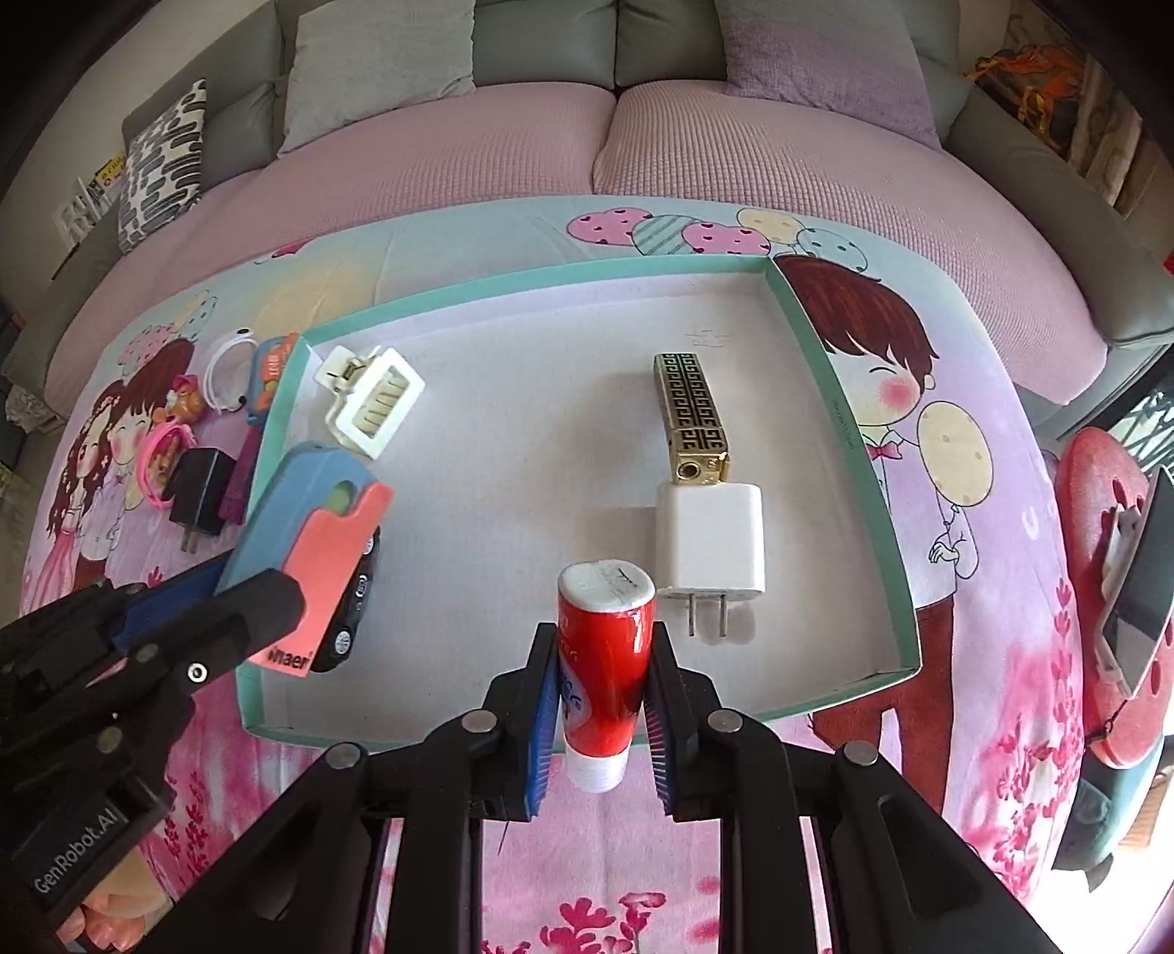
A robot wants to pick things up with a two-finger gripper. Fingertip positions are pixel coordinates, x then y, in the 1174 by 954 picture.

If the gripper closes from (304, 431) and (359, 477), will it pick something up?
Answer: No

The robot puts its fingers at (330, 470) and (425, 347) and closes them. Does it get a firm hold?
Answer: Yes

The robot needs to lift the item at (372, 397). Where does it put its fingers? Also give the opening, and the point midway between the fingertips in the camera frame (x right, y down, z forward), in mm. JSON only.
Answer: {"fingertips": [[329, 455], [409, 353]], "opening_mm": 70, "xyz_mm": [-117, -61, 209]}

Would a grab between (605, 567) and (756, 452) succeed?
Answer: Yes

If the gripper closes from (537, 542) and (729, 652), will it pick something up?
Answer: No

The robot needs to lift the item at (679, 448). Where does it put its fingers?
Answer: [[619, 430], [796, 538]]

